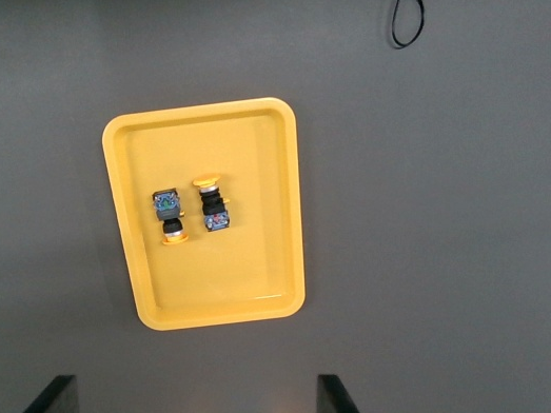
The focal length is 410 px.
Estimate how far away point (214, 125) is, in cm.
57.8
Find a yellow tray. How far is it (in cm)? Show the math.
Pixel: (238, 273)
Edges: (195, 107), (220, 322)
Apparent span = √((220 - 195)² + (322 - 107)²) = 216 px
True span ≈ 33.2 cm
Distance = focal length · true span / apparent span = 410 · 33.2 / 216 = 63.0 cm
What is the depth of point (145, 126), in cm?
56.8
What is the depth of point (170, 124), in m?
0.568
